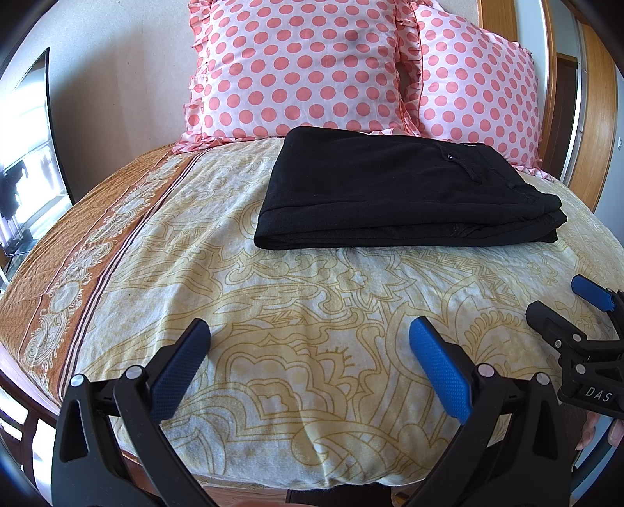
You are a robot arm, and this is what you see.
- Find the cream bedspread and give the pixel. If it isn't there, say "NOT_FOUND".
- [296, 312]
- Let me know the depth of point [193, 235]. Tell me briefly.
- Somewhere near 183 mm.
